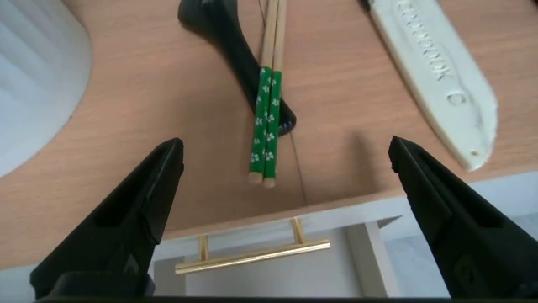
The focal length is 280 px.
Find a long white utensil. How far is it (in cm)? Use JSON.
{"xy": [437, 76], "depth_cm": 17.5}
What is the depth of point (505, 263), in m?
0.07
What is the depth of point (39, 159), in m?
0.18
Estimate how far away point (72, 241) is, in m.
0.07
